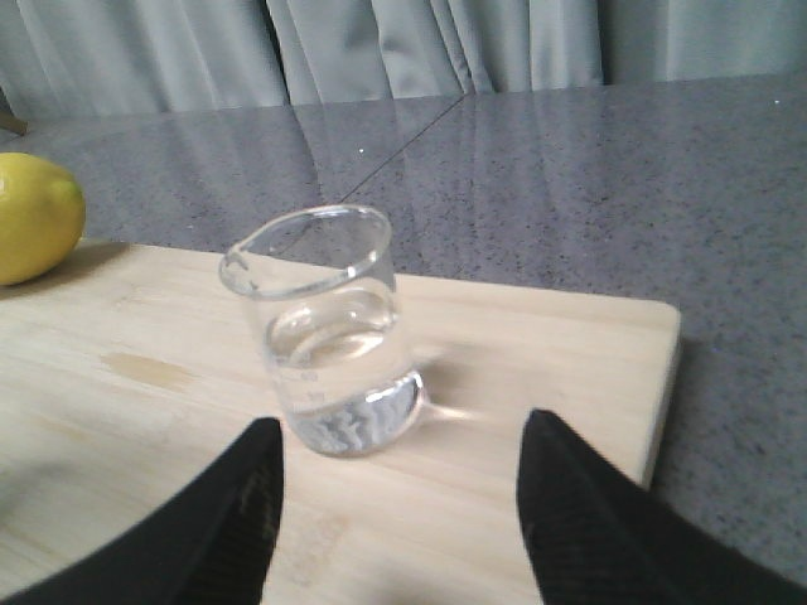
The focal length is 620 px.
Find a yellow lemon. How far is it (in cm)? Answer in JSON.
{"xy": [40, 194], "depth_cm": 31.2}
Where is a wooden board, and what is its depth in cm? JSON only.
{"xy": [133, 374], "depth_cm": 24.1}
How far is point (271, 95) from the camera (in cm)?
67.0
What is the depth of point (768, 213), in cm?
28.9
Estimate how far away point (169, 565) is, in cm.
6.9
